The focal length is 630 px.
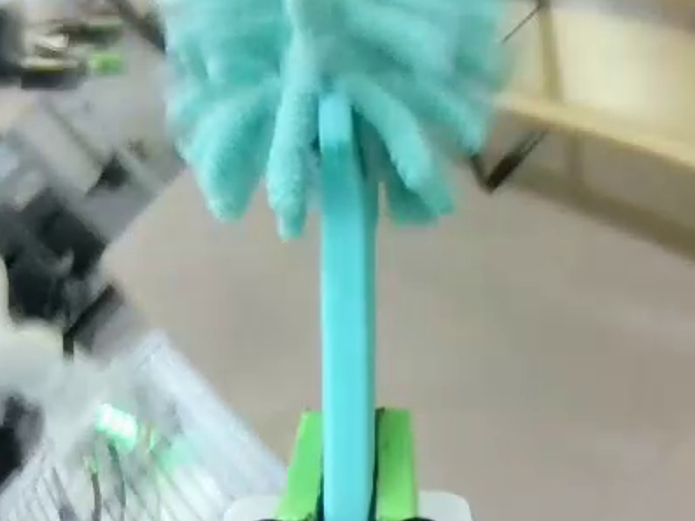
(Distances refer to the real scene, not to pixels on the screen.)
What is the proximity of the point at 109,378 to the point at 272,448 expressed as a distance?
0.41m

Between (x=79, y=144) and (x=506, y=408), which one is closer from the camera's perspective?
(x=506, y=408)

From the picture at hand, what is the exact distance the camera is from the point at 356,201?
0.12 meters

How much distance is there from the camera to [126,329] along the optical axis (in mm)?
2329

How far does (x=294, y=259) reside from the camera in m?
0.88

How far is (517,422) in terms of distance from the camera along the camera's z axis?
1.950 feet

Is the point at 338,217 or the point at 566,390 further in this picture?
the point at 566,390

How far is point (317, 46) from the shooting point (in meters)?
0.11

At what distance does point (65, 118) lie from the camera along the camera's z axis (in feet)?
9.85

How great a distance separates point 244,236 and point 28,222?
6.865 ft

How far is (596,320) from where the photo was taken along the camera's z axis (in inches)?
24.56

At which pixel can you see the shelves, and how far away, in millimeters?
(676, 44), 596 millimeters

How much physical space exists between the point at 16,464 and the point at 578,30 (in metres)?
2.40

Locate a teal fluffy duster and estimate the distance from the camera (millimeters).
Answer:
(335, 27), 113 millimeters

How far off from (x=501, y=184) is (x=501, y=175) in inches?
0.67

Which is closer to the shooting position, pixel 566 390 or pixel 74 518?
pixel 566 390

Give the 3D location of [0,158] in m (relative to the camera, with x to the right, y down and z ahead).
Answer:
(-1.361, -0.413, 2.216)

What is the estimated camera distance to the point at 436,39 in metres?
0.11

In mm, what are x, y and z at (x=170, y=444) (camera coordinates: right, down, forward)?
(-282, 293, 954)
